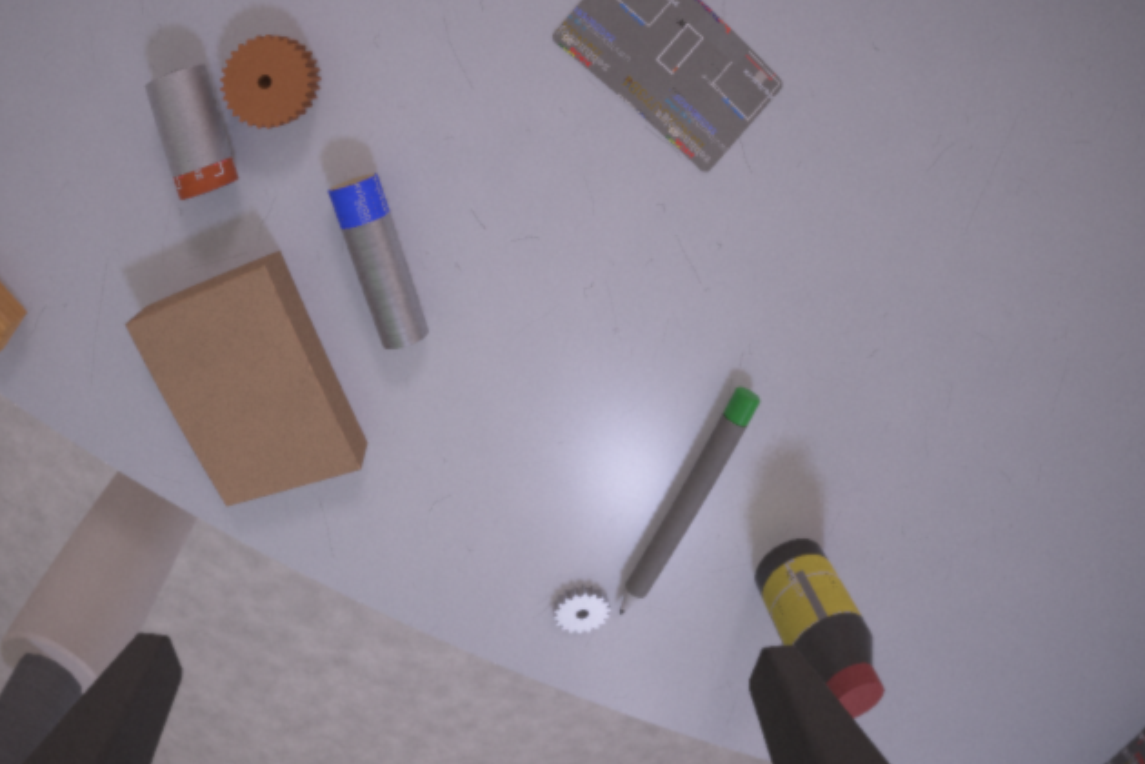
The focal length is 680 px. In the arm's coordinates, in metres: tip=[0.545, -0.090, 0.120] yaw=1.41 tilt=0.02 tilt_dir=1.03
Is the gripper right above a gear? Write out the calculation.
Gear: at (255, 80)
Spot straight below the gripper: (469, 291)
Gap right in the image ≈ -0.082 m
Gap up in the image ≈ 0.092 m
Image right, in the arm's axes = (cos(yaw), sin(yaw)) = (cos(1.41), sin(1.41)) = (0.160, 0.987)
Image up, in the arm's axes = (-sin(yaw), cos(yaw)) = (-0.987, 0.160)
Move = gap right · image right + gap up · image up = -0.082 · (0.160, 0.987) + 0.092 · (-0.987, 0.160) = (-0.104, -0.066) m
Target = tip + move = (0.545, -0.090) + (-0.104, -0.066) = (0.441, -0.156) m
Length of the move = √((-0.104)² + (-0.066)²) = 0.123 m
Lined up (within 0.02 m)? 0.123 ≥ 0.02, so no
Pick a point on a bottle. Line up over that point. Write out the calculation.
Bottle: at (820, 621)
Spot straight below the gripper: (469, 291)
Gap right in the image ≈ 0.177 m
Gap up in the image ≈ -0.146 m
Image right, in the arm's axes = (cos(yaw), sin(yaw)) = (cos(1.41), sin(1.41)) = (0.160, 0.987)
Image up, in the arm's axes = (-sin(yaw), cos(yaw)) = (-0.987, 0.160)
Move = gap right · image right + gap up · image up = 0.177 · (0.160, 0.987) + (-0.146) · (-0.987, 0.160) = (0.172, 0.151) m
Target = tip + move = (0.545, -0.090) + (0.172, 0.151) = (0.717, 0.061) m
Length of the move = √(0.172² + 0.151²) = 0.229 m
Lined up already (within 0.02 m)? 0.229 ≥ 0.02, so no
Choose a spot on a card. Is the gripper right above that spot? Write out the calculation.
Card: at (669, 57)
Spot straight below the gripper: (469, 291)
Gap right in the image ≈ 0.079 m
Gap up in the image ≈ 0.102 m
Image right, in the arm's axes = (cos(yaw), sin(yaw)) = (cos(1.41), sin(1.41)) = (0.160, 0.987)
Image up, in the arm's axes = (-sin(yaw), cos(yaw)) = (-0.987, 0.160)
Move = gap right · image right + gap up · image up = 0.079 · (0.160, 0.987) + 0.102 · (-0.987, 0.160) = (-0.088, 0.094) m
Target = tip + move = (0.545, -0.090) + (-0.088, 0.094) = (0.457, 0.004) m
Length of the move = √((-0.088)² + 0.094²) = 0.129 m
Lined up (within 0.02 m)? 0.129 ≥ 0.02, so no
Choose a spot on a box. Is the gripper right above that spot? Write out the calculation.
Box: at (249, 382)
Spot straight below the gripper: (469, 291)
Gap right in the image ≈ -0.094 m
Gap up in the image ≈ -0.031 m
Image right, in the arm's axes = (cos(yaw), sin(yaw)) = (cos(1.41), sin(1.41)) = (0.160, 0.987)
Image up, in the arm's axes = (-sin(yaw), cos(yaw)) = (-0.987, 0.160)
Move = gap right · image right + gap up · image up = -0.094 · (0.160, 0.987) + (-0.031) · (-0.987, 0.160) = (0.016, -0.098) m
Target = tip + move = (0.545, -0.090) + (0.016, -0.098) = (0.561, -0.188) m
Length of the move = √(0.016² + (-0.098)²) = 0.099 m
Lined up (within 0.02 m)? 0.099 ≥ 0.02, so no
